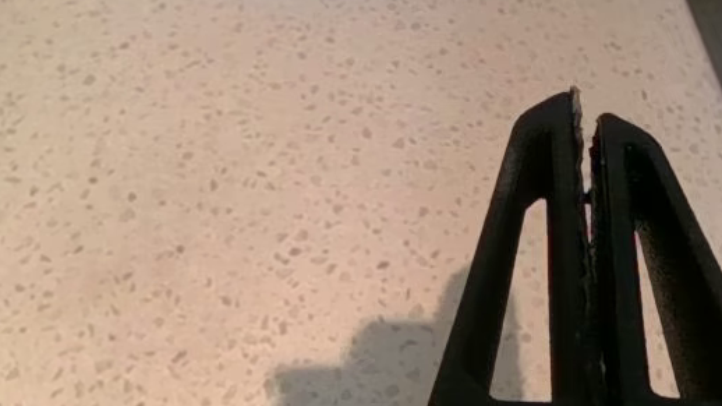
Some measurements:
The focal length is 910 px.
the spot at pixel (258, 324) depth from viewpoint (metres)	0.268
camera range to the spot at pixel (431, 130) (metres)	0.298
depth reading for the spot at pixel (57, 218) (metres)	0.291
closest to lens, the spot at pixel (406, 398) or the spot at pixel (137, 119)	spot at pixel (406, 398)
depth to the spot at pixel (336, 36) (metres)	0.320
